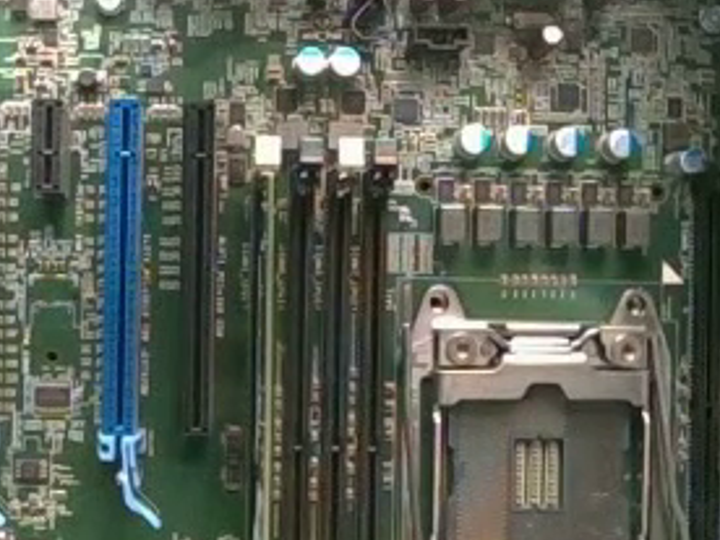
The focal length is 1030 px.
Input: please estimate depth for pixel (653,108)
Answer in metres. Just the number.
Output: 0.306
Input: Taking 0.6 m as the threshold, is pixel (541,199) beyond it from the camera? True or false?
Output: False
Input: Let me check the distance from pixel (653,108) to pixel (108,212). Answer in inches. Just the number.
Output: 6.2
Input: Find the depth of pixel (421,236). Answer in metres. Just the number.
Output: 0.295
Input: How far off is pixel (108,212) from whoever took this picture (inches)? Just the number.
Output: 10.8
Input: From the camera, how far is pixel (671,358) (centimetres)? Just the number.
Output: 30.5
